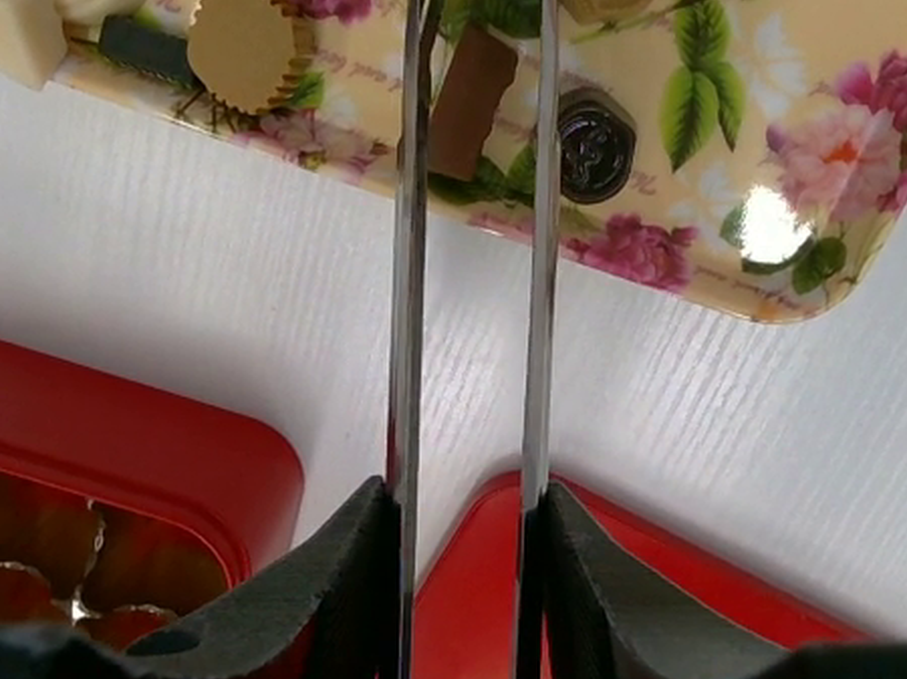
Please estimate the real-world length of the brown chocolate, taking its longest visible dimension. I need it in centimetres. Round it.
4 centimeters
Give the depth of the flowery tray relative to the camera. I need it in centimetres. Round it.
21 centimeters
